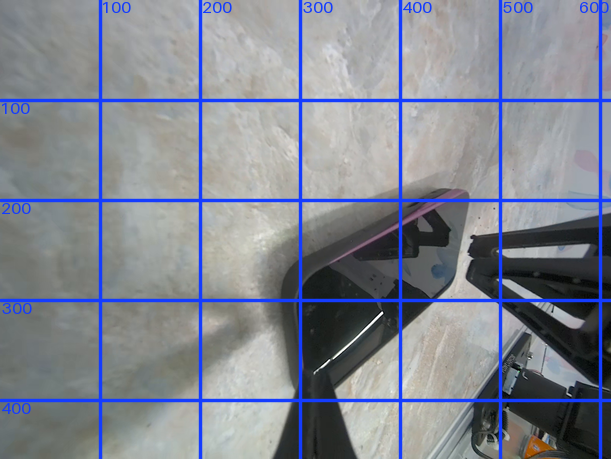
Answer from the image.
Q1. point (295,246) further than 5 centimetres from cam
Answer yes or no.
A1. Yes.

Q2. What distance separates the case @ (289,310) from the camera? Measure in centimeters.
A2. 10.7

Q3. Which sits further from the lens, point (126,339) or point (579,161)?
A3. point (579,161)

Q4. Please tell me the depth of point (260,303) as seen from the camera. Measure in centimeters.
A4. 10.9

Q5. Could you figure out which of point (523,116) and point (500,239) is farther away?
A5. point (523,116)

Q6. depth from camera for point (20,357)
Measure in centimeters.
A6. 6.9

